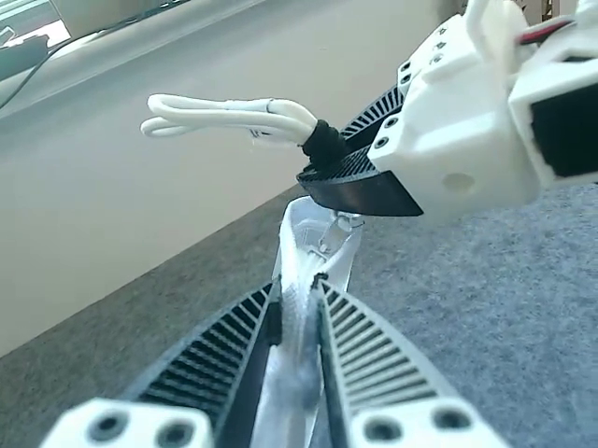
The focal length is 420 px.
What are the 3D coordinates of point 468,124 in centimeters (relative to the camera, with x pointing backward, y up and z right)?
(-13.1, 3.1, 5.3)

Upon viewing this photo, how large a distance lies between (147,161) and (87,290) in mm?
187

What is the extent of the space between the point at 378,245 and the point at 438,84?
0.308m

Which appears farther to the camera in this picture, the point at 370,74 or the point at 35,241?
the point at 370,74

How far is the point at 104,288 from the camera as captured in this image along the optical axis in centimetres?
55.5

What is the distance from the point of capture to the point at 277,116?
18.7cm

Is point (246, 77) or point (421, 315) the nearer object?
point (421, 315)

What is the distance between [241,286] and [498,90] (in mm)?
363

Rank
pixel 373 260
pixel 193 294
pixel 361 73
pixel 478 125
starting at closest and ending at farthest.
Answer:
pixel 478 125 → pixel 373 260 → pixel 193 294 → pixel 361 73

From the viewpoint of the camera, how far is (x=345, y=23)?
1.784 ft

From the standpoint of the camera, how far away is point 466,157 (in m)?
0.132

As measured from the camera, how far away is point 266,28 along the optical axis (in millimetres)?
505

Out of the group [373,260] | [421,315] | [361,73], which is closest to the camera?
[421,315]

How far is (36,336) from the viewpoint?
0.493 meters

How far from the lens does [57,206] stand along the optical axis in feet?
1.615

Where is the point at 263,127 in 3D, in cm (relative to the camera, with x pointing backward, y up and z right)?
(-18.8, 4.3, -1.6)

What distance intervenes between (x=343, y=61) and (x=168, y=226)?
12.61 inches

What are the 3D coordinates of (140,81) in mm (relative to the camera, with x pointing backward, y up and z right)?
(-473, 159, -176)

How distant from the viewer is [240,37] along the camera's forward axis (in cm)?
49.7

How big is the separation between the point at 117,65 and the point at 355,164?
1.247ft

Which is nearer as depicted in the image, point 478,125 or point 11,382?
point 478,125

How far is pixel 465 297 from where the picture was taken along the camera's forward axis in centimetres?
35.4

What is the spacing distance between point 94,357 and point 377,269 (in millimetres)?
303
